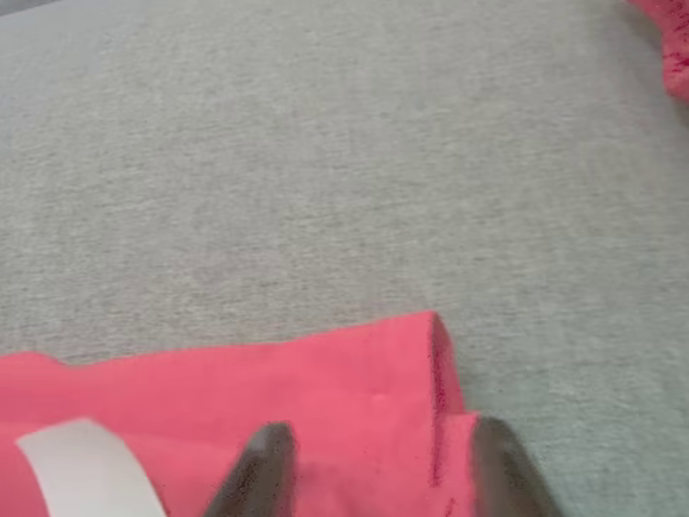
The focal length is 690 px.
Which one is more distant from the lens: the surface at (x=509, y=278) or the red hem at (x=372, y=442)?
The surface at (x=509, y=278)
How far is the surface at (x=635, y=20) from me, looking through this camera?
9.7 inches
I'd like the distance from the camera to the surface at (x=357, y=485).
5.4 inches
What depth does the camera see the surface at (x=505, y=27) at?
10.1 inches
